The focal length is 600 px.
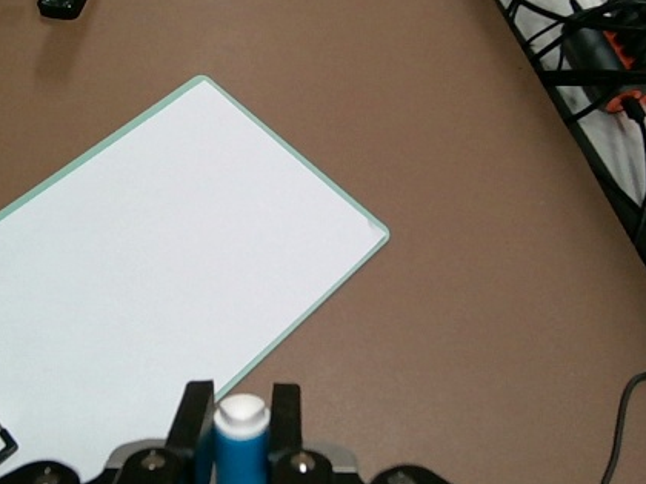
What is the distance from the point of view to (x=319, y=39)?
53.8 centimetres

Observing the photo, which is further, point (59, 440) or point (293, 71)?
point (293, 71)

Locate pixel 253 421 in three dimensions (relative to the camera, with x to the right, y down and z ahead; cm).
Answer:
(-1.8, 4.6, 15.4)

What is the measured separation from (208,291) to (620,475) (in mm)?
287

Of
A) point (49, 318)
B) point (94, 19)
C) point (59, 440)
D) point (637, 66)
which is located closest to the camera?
point (59, 440)

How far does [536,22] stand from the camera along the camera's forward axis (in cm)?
56.7

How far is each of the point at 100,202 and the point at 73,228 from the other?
0.03 metres

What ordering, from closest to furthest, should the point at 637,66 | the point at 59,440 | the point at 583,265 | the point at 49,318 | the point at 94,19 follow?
the point at 59,440 < the point at 49,318 < the point at 583,265 < the point at 637,66 < the point at 94,19

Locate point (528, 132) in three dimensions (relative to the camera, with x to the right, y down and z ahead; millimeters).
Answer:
(170, -91, 501)

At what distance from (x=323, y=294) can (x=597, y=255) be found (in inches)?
8.09

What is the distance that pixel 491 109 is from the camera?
510mm

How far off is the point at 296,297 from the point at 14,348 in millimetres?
194

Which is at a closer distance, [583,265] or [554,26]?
[583,265]

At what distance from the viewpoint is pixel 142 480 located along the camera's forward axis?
0.374 feet

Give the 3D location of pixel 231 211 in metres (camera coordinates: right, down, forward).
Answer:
(-0.070, -0.024, 0.449)

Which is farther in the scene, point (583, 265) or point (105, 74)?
point (105, 74)

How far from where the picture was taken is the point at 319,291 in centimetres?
42.5

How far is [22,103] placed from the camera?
487 mm

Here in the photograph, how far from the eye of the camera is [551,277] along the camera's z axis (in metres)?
0.44

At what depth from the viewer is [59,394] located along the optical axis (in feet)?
1.25

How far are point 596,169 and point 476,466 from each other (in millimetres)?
266

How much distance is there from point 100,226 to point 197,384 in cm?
31.4

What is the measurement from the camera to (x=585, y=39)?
525 mm
